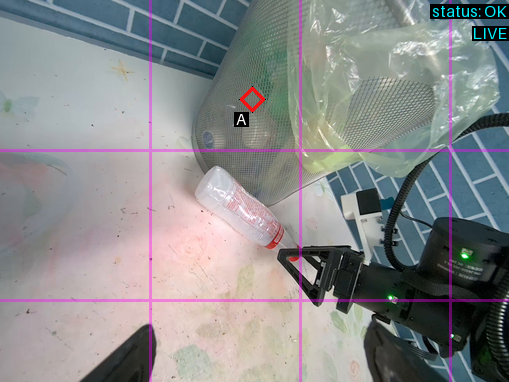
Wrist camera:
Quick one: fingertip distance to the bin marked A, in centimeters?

23.3 centimeters

